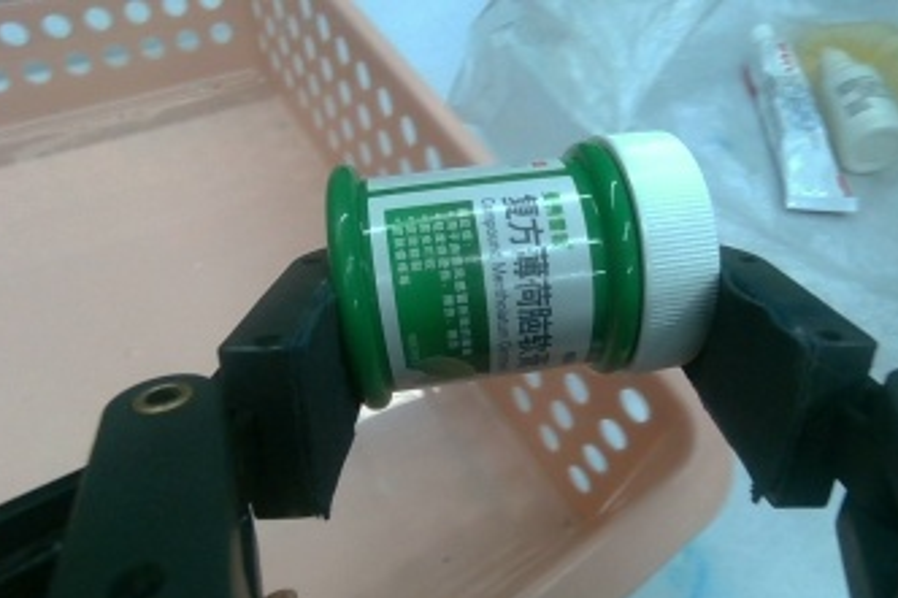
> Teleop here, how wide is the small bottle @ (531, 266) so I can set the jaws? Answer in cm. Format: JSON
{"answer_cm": 3.2}
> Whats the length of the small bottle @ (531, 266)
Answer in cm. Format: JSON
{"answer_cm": 5.5}
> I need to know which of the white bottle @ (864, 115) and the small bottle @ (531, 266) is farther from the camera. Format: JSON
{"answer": "white bottle"}
